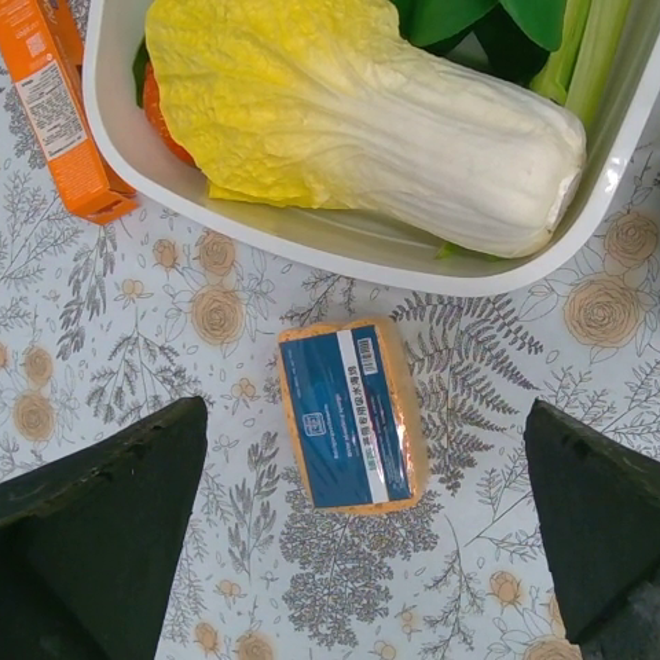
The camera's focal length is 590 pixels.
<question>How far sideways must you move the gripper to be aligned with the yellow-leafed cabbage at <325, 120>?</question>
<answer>0.018 m left</answer>
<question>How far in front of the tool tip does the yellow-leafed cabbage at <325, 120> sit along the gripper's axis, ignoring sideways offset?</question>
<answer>0.160 m</answer>
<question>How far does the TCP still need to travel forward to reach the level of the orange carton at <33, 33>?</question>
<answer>0.304 m</answer>
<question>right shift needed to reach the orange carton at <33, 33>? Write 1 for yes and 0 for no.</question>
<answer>0</answer>
